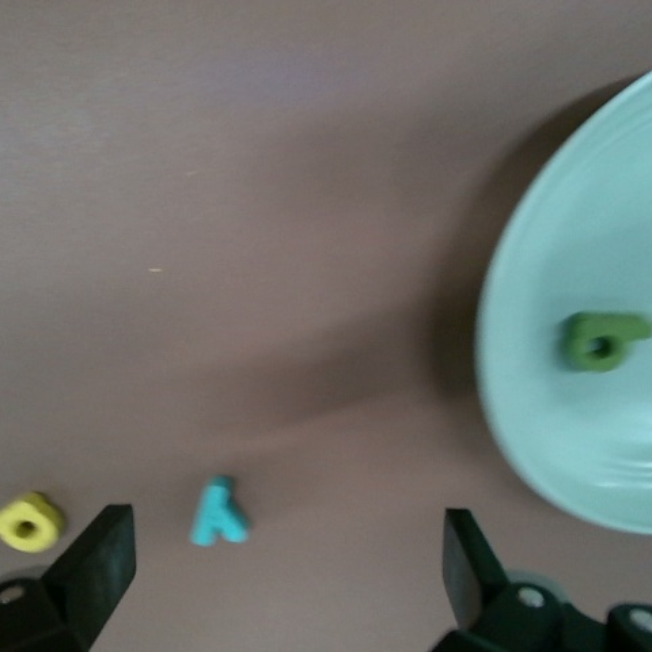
Input: If the goal is to get the dark green stem-and-bowl letter at 601,340 farther from the photo's vertical midline, should I tap its left or right side?
Output: left
Input: Would lifting the green plate at 651,447 straight up in the picture leave it on the left side of the image?
Output: no
Input: To grab the green plate at 651,447, should the gripper move toward the right or left side of the image?
Output: right
Input: If the next step is grabbing the dark green stem-and-bowl letter at 601,340, which way, right or left in the camera image, should the gripper head?
Output: right
